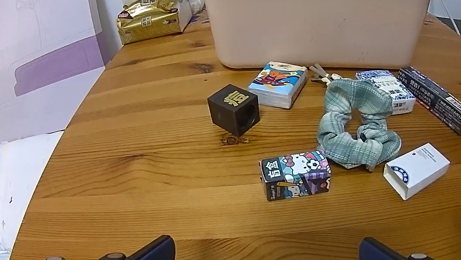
Query: Which item is narrower across in real life, the gold tissue pack or the white box at column 413, row 171?
A: the white box
B: the gold tissue pack
Result: A
Query: In the picture, is the white box at column 413, row 171 further left or further right than the dark cube at column 233, row 106?
A: right
B: left
Result: A
Query: The green scrunchie doesn't move. Which direction in the frame, up or down, does the gold tissue pack have to travel to reach it?
A: down
B: up
Result: A
